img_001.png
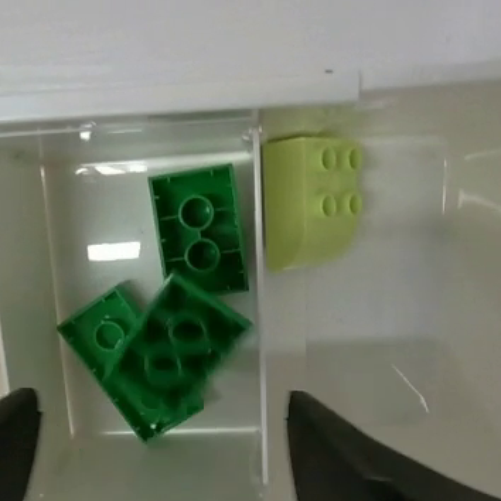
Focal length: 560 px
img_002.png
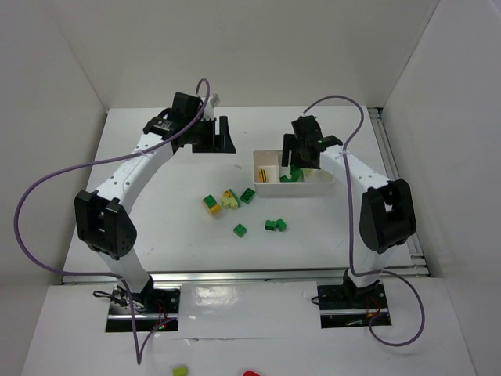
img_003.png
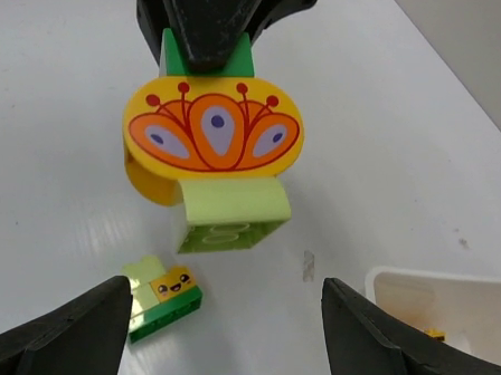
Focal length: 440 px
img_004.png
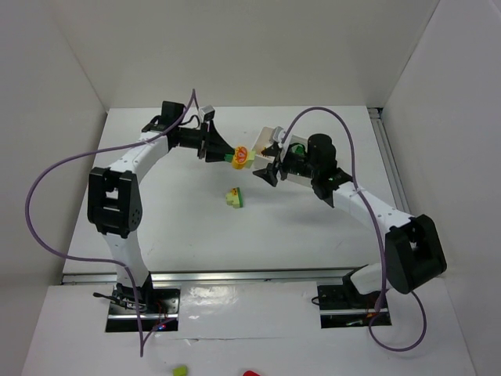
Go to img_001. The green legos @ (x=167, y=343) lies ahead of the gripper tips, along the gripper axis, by 54 mm.
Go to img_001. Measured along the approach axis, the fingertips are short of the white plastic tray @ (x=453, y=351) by 64 mm.
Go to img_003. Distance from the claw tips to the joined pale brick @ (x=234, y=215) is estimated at 32 mm.
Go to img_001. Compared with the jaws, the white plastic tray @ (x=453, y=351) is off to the right.
